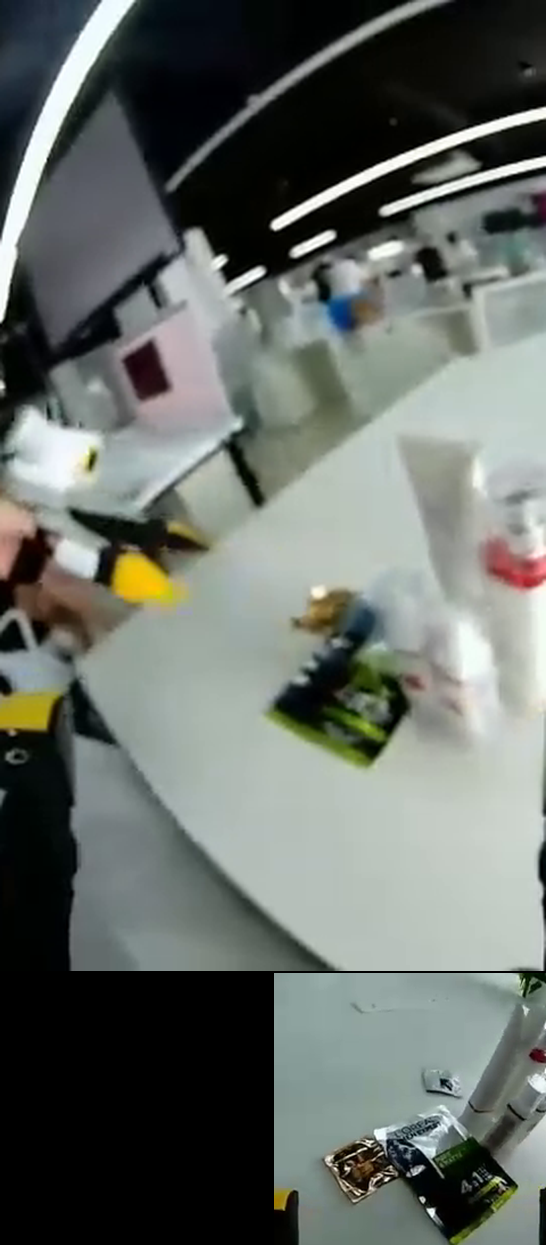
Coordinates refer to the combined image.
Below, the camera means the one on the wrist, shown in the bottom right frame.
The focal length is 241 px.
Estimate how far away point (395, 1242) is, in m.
0.192
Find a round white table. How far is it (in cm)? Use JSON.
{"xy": [281, 1061], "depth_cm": 32.6}
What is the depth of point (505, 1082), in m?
0.277
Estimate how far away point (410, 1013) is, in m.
0.548
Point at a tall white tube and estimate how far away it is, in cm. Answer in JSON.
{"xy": [503, 1061], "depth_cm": 25.7}
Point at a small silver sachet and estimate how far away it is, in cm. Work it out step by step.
Location: (441, 1080)
Endpoints: (422, 1078), (460, 1085)
Size in the image = √((460 - 422)² + (1085 - 1078)²) = 39 px
True size ≈ 6.4 cm
Depth = focal length × true size / size in the image = 241 × 6.4 / 39 = 39.5 cm
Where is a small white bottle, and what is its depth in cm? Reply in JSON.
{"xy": [513, 1123], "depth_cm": 25.3}
